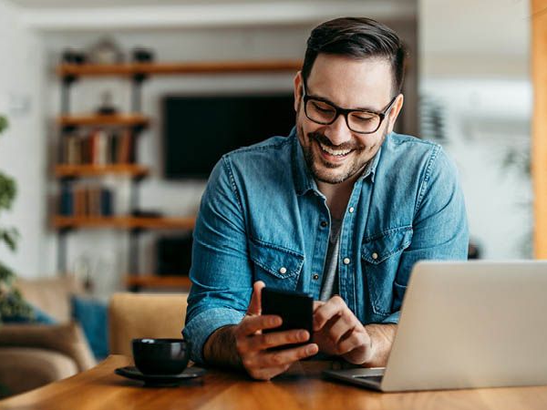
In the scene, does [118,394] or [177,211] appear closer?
[118,394]

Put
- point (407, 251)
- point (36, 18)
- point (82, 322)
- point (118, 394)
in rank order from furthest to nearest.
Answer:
1. point (36, 18)
2. point (82, 322)
3. point (407, 251)
4. point (118, 394)

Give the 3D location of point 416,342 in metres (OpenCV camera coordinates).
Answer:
(0.19, 0.18, 1.12)

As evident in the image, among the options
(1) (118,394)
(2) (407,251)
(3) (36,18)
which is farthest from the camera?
(3) (36,18)

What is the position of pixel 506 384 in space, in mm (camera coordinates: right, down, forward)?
(330, 255, 1198)

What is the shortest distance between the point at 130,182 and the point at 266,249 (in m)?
4.81

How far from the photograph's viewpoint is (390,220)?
1.65 metres

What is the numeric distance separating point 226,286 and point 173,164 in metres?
4.68

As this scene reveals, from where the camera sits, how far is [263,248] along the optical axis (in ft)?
5.35

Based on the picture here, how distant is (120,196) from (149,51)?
109 cm

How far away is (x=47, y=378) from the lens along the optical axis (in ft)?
10.9

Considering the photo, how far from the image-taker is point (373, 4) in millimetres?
5709

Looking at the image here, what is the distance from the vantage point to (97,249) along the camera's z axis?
639 cm

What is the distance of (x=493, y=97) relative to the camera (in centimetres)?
500

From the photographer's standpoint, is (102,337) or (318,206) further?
(102,337)

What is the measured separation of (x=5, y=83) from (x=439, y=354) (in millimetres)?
5193

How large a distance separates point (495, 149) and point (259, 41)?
208cm

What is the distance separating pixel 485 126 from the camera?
16.5ft

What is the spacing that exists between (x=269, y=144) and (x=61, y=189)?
489 centimetres

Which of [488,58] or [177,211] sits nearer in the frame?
[488,58]

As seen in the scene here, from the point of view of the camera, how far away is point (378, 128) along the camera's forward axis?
5.19ft

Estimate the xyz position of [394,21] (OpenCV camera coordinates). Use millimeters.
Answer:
(836, -1271, 5864)

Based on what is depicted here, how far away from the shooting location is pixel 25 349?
346 centimetres
